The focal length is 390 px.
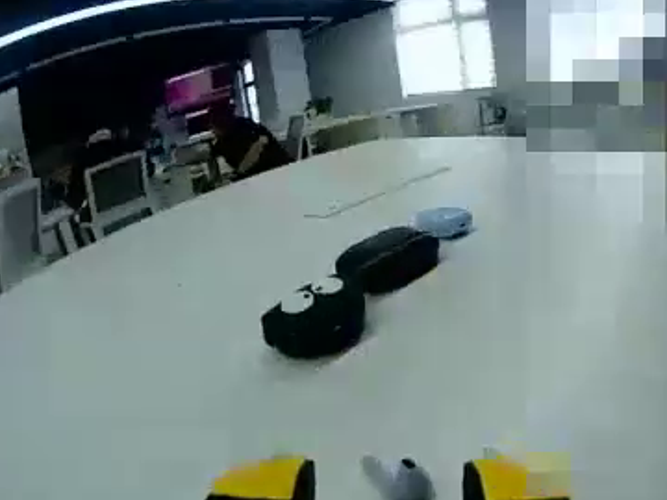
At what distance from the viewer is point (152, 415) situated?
23.2 cm

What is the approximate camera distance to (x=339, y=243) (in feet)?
1.48

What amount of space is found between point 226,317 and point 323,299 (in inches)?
5.14

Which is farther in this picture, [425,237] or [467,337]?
[425,237]

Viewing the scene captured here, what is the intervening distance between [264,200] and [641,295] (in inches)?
27.25

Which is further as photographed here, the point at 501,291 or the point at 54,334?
the point at 54,334

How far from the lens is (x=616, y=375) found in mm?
161

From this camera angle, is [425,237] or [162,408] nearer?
[162,408]

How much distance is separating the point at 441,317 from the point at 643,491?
179mm

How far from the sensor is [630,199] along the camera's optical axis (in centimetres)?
38.3

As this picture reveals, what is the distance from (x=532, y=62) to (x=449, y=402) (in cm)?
487.3

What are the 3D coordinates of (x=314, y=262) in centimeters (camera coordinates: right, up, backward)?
(-2.1, -1.3, -41.8)

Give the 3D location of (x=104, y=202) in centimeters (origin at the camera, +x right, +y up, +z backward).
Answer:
(-144.4, 31.5, -214.3)

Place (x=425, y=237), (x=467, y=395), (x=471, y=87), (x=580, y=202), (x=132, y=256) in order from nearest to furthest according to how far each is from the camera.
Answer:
(x=467, y=395), (x=425, y=237), (x=580, y=202), (x=132, y=256), (x=471, y=87)

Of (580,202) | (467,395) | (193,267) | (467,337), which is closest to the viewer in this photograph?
(467,395)

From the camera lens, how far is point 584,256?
0.29m

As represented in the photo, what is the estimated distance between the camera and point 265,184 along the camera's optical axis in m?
0.99

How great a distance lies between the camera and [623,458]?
0.377ft

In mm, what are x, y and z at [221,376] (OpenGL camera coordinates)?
(-81, -87, -258)

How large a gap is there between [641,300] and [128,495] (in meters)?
0.35

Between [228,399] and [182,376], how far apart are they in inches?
2.34

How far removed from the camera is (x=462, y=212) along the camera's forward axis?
395mm

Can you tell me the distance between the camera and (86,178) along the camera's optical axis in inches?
79.88
